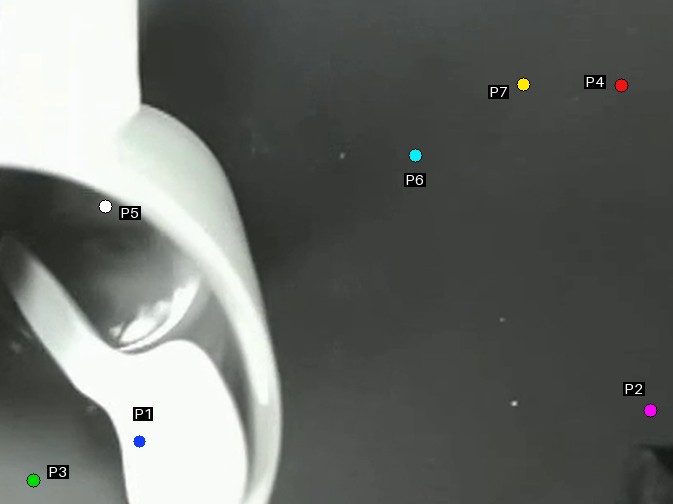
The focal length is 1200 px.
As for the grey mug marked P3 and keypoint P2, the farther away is keypoint P2.
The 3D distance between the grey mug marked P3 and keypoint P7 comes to 143 mm.
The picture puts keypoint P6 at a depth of 294 mm.
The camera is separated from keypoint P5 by 278 mm.
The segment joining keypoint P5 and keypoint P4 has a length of 119 mm.
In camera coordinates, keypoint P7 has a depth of 291 mm.
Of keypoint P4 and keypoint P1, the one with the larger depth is keypoint P4.
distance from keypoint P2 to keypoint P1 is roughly 162 mm
